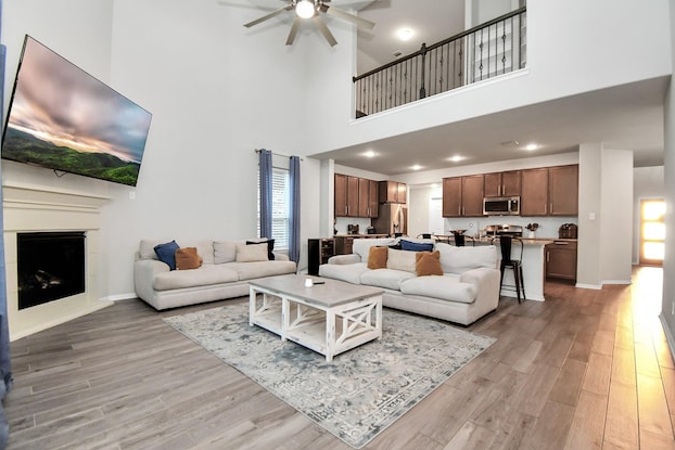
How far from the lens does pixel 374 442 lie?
156cm

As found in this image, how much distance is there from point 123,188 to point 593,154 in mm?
7872

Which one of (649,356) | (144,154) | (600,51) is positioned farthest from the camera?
(144,154)

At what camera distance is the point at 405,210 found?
888cm

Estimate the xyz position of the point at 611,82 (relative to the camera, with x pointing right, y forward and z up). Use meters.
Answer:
(2.93, 3.26, 1.52)

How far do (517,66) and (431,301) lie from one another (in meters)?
4.15

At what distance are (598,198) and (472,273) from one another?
12.5 ft

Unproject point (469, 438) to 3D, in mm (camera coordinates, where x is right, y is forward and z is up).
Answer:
(693, 1602, -1125)

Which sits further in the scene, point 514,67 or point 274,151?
point 274,151

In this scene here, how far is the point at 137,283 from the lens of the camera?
437 cm

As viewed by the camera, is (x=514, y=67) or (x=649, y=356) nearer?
(x=649, y=356)

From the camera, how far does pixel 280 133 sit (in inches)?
255

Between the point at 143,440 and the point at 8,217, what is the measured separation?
2.77 metres

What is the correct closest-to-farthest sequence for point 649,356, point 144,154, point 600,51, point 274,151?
point 649,356 → point 600,51 → point 144,154 → point 274,151

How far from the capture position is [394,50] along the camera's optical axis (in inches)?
306

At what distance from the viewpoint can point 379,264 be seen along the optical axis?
456 centimetres

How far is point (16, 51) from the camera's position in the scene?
294 centimetres

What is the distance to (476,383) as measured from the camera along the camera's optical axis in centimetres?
217

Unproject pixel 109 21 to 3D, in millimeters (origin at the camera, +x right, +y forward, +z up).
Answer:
(-3186, 4226, 2843)

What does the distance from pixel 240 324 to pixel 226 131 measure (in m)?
3.76

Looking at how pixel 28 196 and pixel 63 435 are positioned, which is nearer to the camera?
pixel 63 435

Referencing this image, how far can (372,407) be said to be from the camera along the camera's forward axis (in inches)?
73.1

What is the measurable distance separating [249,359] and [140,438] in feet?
3.22
